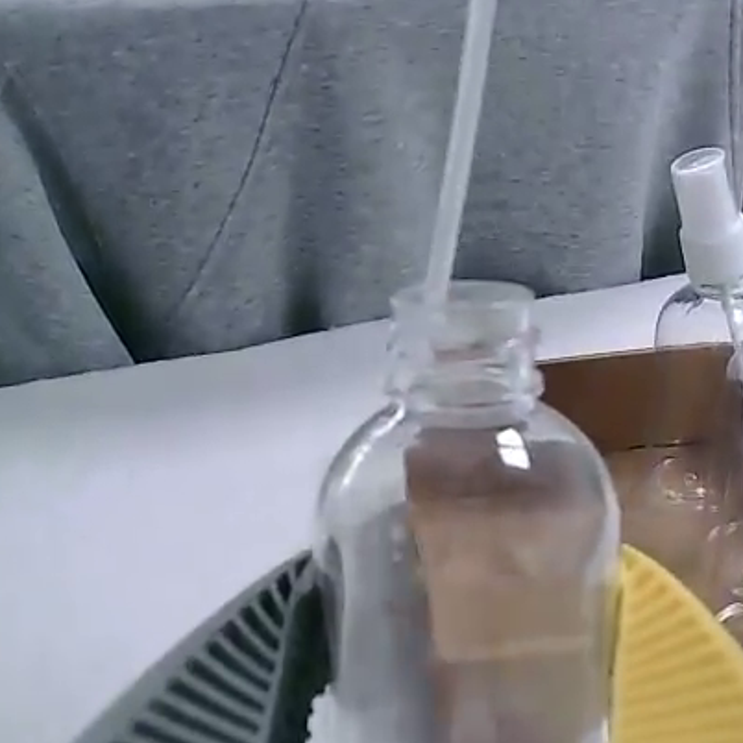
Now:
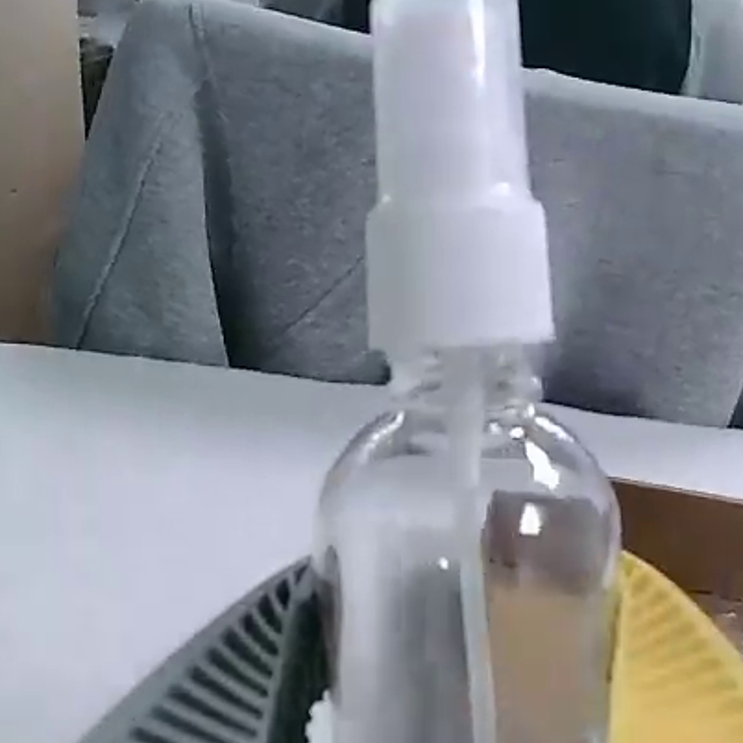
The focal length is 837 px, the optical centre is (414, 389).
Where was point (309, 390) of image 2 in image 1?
[220, 361]
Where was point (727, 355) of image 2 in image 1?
[619, 209]
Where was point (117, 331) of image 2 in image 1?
[8, 360]
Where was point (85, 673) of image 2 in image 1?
[56, 695]
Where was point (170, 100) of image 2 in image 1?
out of view
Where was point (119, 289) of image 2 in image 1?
out of view
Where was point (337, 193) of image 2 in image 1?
[178, 157]
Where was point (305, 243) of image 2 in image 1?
[165, 216]
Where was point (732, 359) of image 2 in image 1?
[625, 211]
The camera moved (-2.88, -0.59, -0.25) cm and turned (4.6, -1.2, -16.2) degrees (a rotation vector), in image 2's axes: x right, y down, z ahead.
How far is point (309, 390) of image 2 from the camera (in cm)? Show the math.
In image 1: (220, 361)
Lens distortion: small
Corrected for the turn = (220, 361) rotated by (-4.6, 1.2, 16.2) degrees = (245, 377)
Shift in x = 245 − 309 = -64 px
Pixels from centre = 245 − 414 = -169 px
Depth = (focal length × move right − pixels from centre × move ahead) ÷ shift = (837 × (-2.88) − (-169) × (-0.25)) ÷ (-64) = (-2410.56 − 42.25) ÷ (-64) = -2452.81 ÷ (-64) = 38.3 cm
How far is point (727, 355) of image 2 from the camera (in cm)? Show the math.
In image 1: (619, 209)
Lens distortion: small
Corrected for the turn = (619, 209) rotated by (-4.6, 1.2, 16.2) degrees = (668, 343)
Shift in x = 668 − 727 = -59 px
Pixels from centre = 668 − 414 = 254 px
Depth = (focal length × move right − pixels from centre × move ahead) ÷ shift = (837 × (-2.88) − 254 × (-0.25)) ÷ (-59) = (-2410.56 − (-63.5)) ÷ (-59) = -2347.06 ÷ (-59) = 39.8 cm
